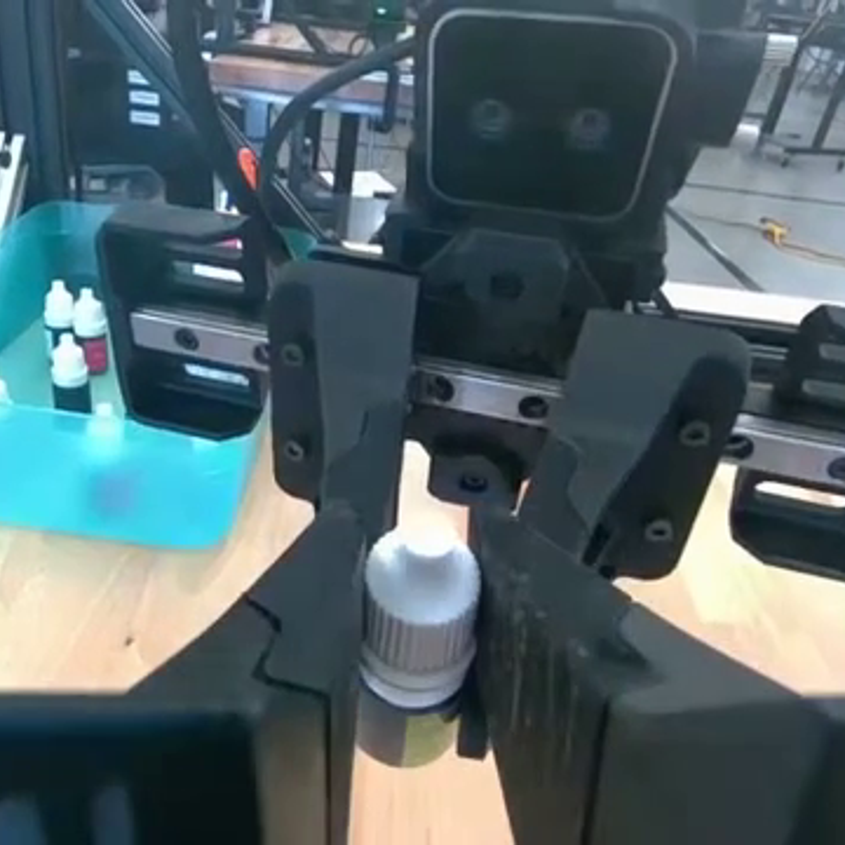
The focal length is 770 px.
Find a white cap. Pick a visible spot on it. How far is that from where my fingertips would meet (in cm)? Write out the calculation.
Where the fingertips would meet: pixel (420, 548), depth: about 10.9 cm
White cap: pixel (421, 562), depth: about 9.3 cm
Ahead = object depth - fingertip depth = 9.3 - 10.9 = -1.6 cm
Right of the fingertips: about -0.1 cm
Down from the fingertips: about -0.1 cm
Straight-line distance = sqrt(ahead^2 + right^2 + down^2) = sqrt((-1.6)^2 + (-0.1)^2 + (-0.1)^2) = 1.6 cm
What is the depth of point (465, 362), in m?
0.17
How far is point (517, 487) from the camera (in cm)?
18.4
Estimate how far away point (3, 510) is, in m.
0.33
